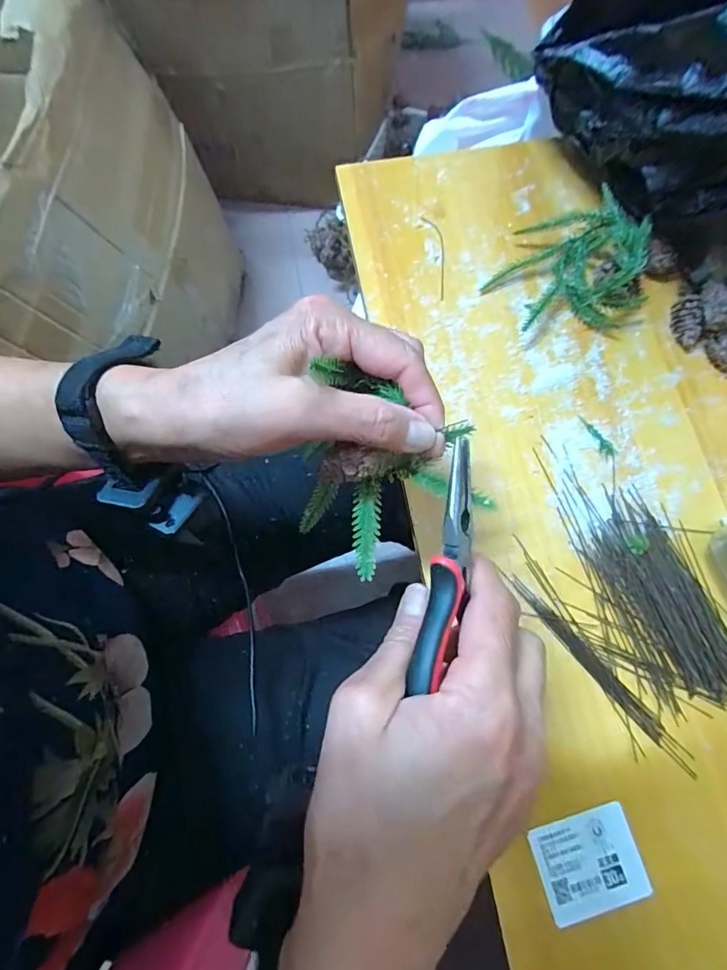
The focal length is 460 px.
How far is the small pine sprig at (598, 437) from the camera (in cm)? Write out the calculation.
Edge pixels: (583, 417), (608, 459)
Physical size ~ 3.5 cm
Size in pixels = sqrt((608 - 583)**2 + (459 - 417)**2) = 49 px
Depth = focal length * physical size / size in pixels = 460 * 3.5 / 49 = 32.9 cm
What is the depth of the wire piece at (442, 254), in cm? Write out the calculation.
Edge pixels: (422, 216), (444, 299)
Physical size ~ 6.9 cm
Size in pixels = sqrt((444 - 422)**2 + (299 - 216)**2) = 86 px
Depth = focal length * physical size / size in pixels = 460 * 6.9 / 86 = 36.9 cm
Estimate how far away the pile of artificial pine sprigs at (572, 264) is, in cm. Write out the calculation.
Edge pixels: (480, 289), (641, 289)
Physical size ~ 12.1 cm
Size in pixels = 641 - 480 = 161 px
Depth = focal length * physical size / size in pixels = 460 * 12.1 / 161 = 34.6 cm
